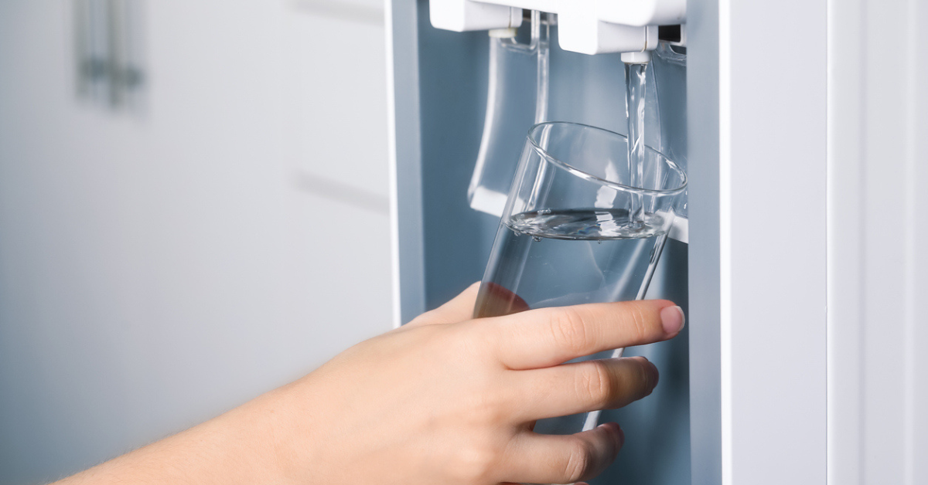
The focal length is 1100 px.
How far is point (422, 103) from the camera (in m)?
0.555
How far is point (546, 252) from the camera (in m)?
0.456
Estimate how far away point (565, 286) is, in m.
0.461
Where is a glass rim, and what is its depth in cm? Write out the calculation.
Position in the image: (599, 179)
Opposite edges: (527, 137), (685, 186)
Apparent size = √((685 - 527)² + (186 - 137)²) = 165 px
True size ≈ 6.8 cm
Distance = focal length · true size / apparent size = 1100 · 6.8 / 165 = 45.3 cm
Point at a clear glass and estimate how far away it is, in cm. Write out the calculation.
Position in the image: (580, 228)
Opposite edges: (535, 429), (616, 133)
Apparent size = √((616 - 535)² + (429 - 133)²) = 307 px
True size ≈ 12.8 cm
Distance = focal length · true size / apparent size = 1100 · 12.8 / 307 = 45.9 cm
